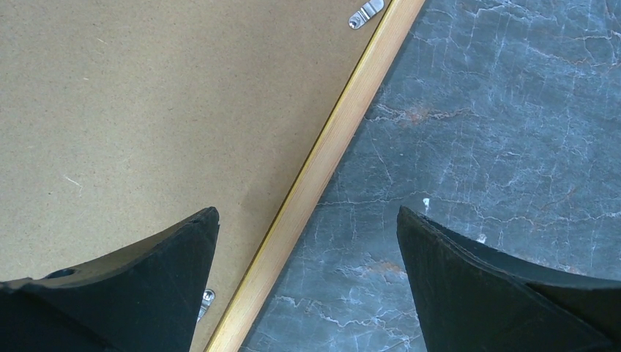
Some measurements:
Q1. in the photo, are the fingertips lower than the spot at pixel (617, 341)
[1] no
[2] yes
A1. [1] no

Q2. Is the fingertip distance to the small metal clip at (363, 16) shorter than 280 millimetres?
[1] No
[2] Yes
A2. [2] Yes

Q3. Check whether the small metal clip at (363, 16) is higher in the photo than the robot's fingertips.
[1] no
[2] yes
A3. [2] yes

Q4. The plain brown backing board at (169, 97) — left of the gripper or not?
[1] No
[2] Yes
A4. [2] Yes

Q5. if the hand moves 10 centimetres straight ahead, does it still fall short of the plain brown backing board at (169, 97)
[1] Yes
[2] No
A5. [2] No

